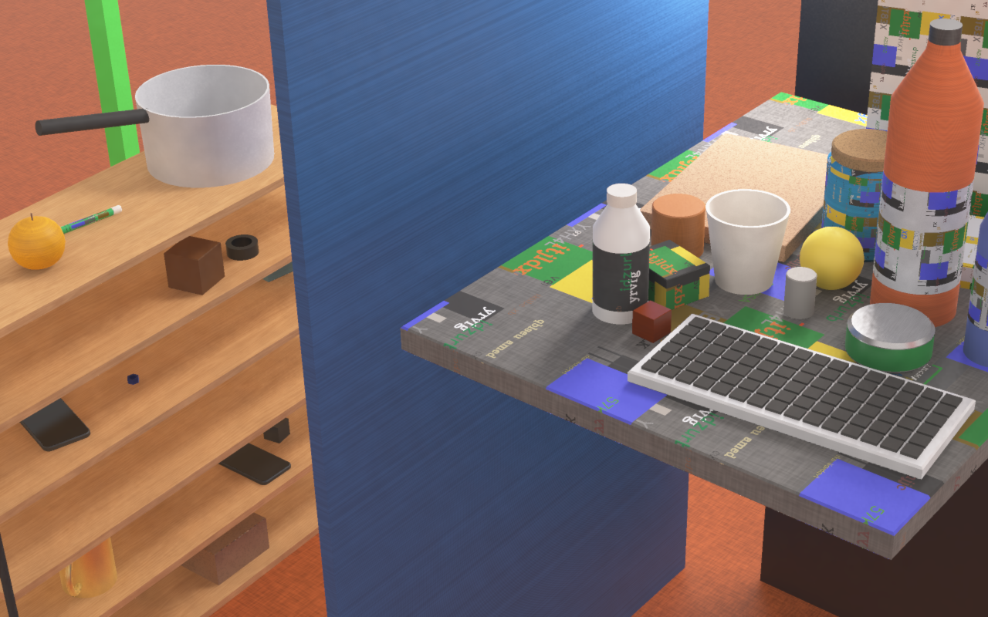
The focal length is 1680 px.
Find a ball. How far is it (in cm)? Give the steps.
Pixel: (833, 257)
Edges: (813, 233), (852, 282)
Apparent size = sqrt((852 - 813)**2 + (282 - 233)**2) = 63 px
Real size ~ 6.5 cm
Distance from the camera = focal length * real size / apparent size = 1680 * 6.5 / 63 = 173.3 cm
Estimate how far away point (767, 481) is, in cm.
149.9
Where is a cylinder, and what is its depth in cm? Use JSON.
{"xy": [679, 221], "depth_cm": 181.6}
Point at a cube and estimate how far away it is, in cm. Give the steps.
Pixel: (651, 321)
Edges: (651, 301), (651, 342)
Apparent size = 342 - 301 = 41 px
Real size ~ 4.3 cm
Distance from the camera = focal length * real size / apparent size = 1680 * 4.3 / 41 = 176.2 cm
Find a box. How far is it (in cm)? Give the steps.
Pixel: (676, 276)
Edges: (649, 274), (709, 275)
Apparent size = sqrt((709 - 649)**2 + (275 - 274)**2) = 60 px
Real size ~ 6.4 cm
Distance from the camera = focal length * real size / apparent size = 1680 * 6.4 / 60 = 179.2 cm
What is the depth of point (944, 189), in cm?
163.3
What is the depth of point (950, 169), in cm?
162.2
